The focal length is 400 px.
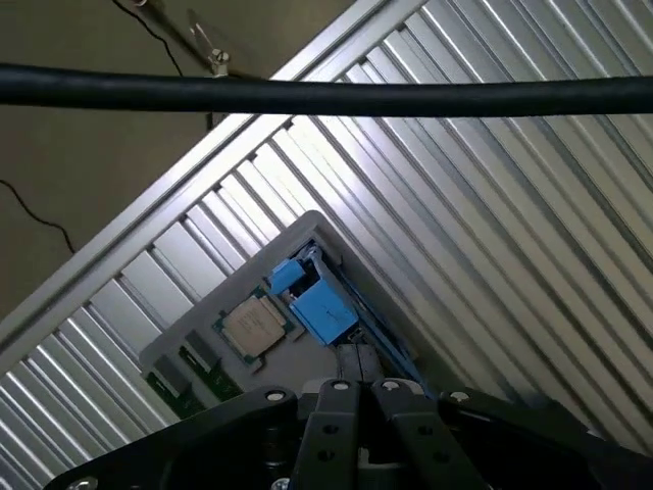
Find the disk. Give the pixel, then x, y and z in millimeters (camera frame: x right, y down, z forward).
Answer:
(316,300), at (-4, 23, 183)

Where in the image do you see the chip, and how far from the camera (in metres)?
(252, 328), 0.330 metres

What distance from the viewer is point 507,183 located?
333 millimetres

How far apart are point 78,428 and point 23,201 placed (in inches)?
44.28

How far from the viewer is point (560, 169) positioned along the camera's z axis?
0.331 metres

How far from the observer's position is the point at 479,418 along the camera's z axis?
9.8cm

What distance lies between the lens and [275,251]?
33.8cm

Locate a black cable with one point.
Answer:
[327,98]

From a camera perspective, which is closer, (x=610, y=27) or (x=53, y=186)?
(x=610, y=27)

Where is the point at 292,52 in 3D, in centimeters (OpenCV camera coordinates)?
(-9.7, -56.2, 114.0)

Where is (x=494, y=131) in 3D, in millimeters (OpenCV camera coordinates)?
(139, -98, 329)

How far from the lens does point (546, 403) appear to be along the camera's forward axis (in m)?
0.352

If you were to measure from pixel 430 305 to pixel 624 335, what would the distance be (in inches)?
6.75

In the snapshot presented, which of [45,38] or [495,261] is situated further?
[45,38]

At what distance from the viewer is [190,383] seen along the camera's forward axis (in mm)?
345

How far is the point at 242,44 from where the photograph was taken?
1140mm

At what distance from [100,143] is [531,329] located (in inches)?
49.01

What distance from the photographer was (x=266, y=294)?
0.331 m

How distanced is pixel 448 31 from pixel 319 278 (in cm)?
25.7

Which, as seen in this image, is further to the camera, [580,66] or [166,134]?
[166,134]
